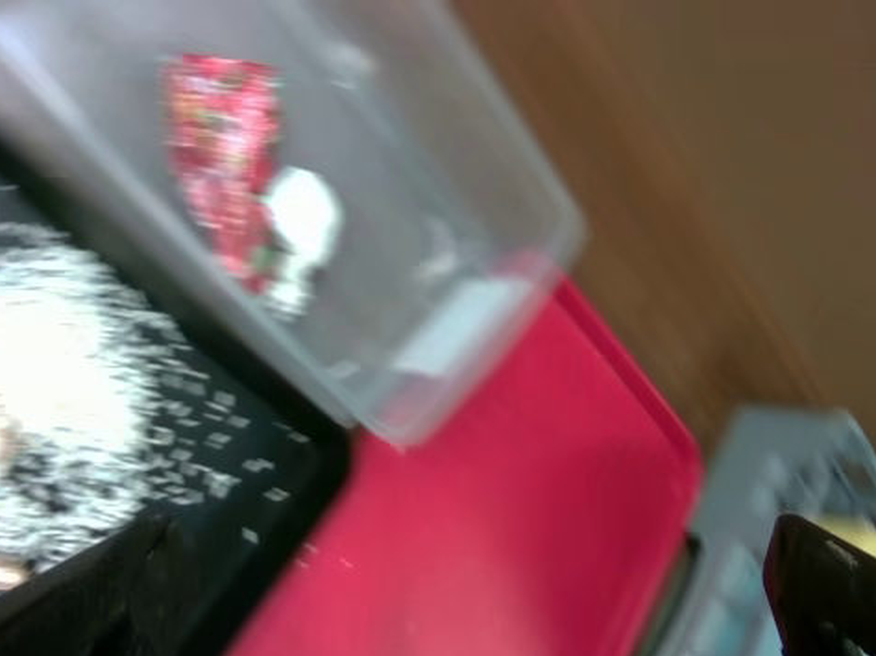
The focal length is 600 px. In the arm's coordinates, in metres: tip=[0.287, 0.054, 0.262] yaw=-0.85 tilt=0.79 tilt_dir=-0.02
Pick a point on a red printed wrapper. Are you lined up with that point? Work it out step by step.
Red printed wrapper: pixel (222, 89)
Where the gripper would land if lowered vertically: (187, 435)
Error right in the picture ≈ 0.005 m
Error up in the picture ≈ 0.190 m
Picture right, in the arm's axes = (cos(yaw), sin(yaw)) = (cos(-0.85), sin(-0.85)) = (0.660, -0.751)
Picture up, in the arm's axes = (-sin(yaw), cos(yaw)) = (0.751, 0.660)
Move = error right × picture right + error up × picture up = 0.005 × (0.660, -0.751) + 0.190 × (0.751, 0.660) = (0.146, 0.122) m
New position = tip + move = (0.287, 0.054) + (0.146, 0.122) = (0.433, 0.176) m
Distance to move = √(0.146² + 0.122²) = 0.190 m
Lined up (within 0.02 m)? 0.190 ≥ 0.02, so no
